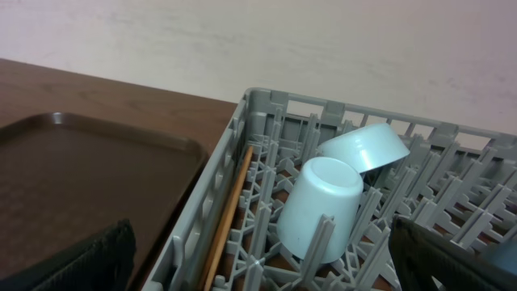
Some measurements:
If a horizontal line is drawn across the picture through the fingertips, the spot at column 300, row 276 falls below it.
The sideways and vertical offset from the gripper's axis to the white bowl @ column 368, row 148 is 12.7 cm right and 5.7 cm down.
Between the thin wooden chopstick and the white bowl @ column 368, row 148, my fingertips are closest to the thin wooden chopstick.
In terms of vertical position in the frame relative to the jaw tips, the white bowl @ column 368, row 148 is further up.
